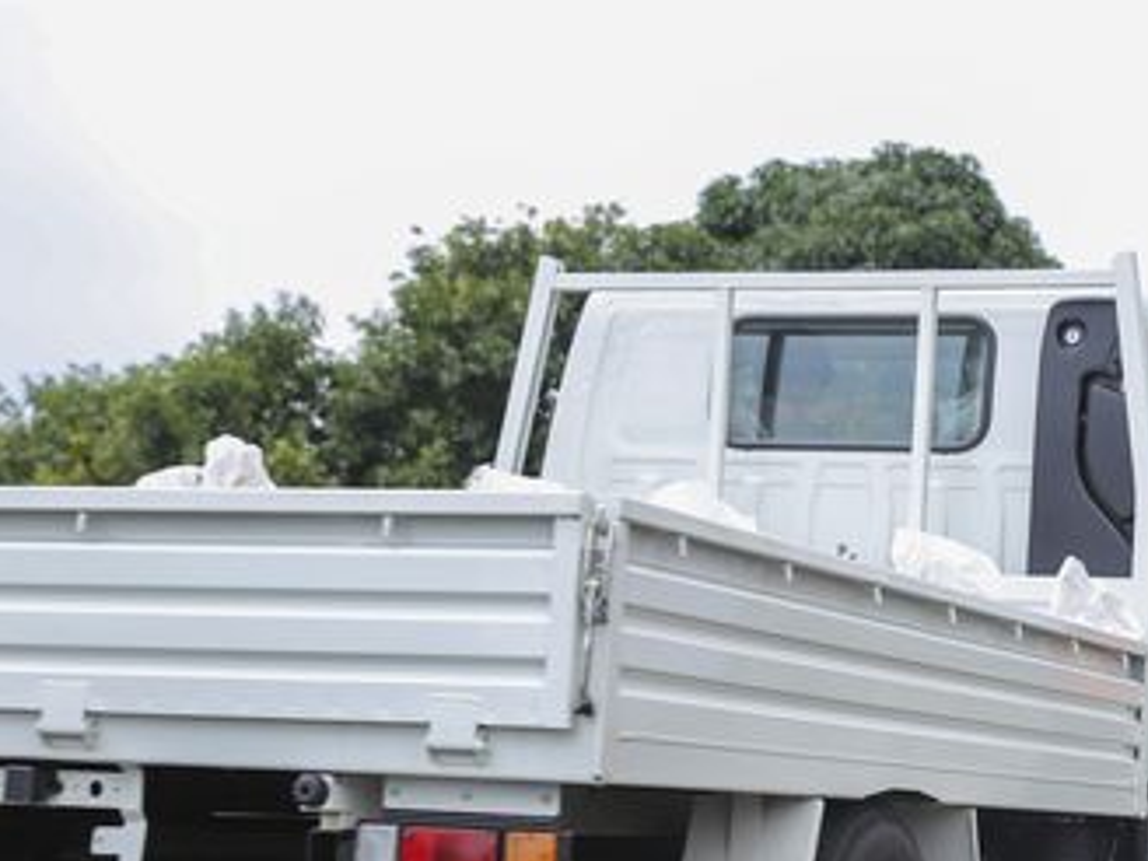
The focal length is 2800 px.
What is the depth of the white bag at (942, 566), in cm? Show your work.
Opposite edges: (890, 547), (1006, 579)
Actual span ≈ 35.0 cm
Span in the image = sqrt((1006 - 890)^2 + (579 - 547)^2) = 120 px
Distance = focal length * actual span / span in the image = 2800 * 35.0 / 120 = 816.7 cm
